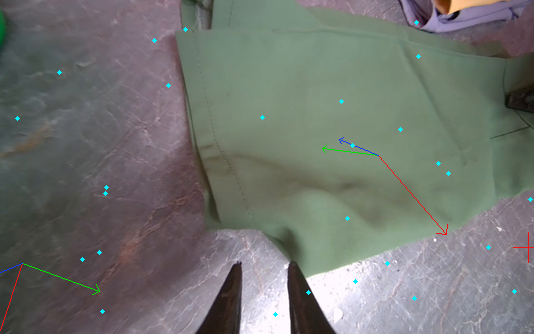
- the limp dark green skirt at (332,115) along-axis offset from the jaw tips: 11.2 centimetres
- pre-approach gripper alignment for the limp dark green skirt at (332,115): 6.2 centimetres right / 4.8 centimetres up
